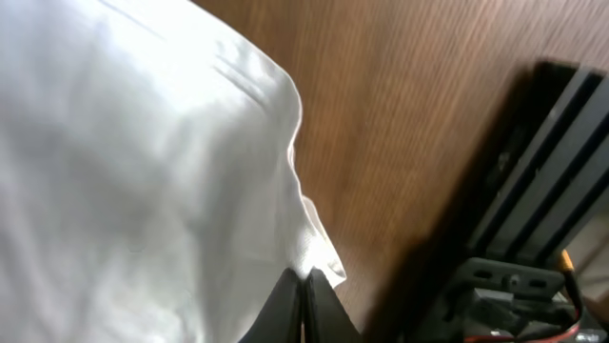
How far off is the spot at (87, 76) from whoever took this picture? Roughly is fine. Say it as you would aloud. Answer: six inches
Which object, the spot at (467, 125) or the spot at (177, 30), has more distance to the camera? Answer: the spot at (467, 125)
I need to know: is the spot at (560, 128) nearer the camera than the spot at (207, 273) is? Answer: yep
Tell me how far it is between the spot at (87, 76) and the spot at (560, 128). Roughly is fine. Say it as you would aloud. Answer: nine inches
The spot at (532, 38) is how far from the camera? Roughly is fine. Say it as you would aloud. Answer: six inches
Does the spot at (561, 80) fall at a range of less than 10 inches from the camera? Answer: yep
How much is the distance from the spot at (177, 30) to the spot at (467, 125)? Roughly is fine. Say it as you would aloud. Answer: six inches
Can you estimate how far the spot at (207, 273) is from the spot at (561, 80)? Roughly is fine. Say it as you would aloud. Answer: eight inches
